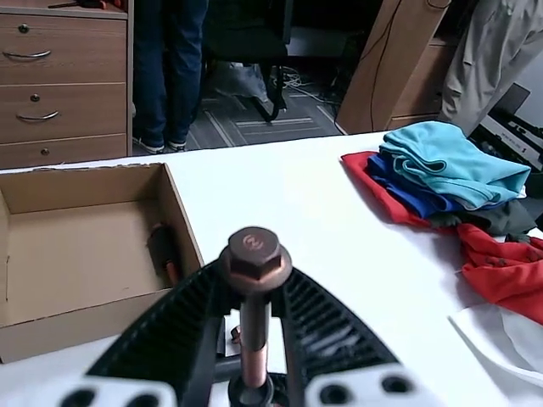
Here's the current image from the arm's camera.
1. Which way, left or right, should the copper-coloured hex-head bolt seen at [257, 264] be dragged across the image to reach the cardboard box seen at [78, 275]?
left
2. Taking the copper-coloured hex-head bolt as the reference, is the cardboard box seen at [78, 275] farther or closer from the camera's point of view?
farther
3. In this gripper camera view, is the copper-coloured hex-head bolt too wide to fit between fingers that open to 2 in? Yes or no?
no
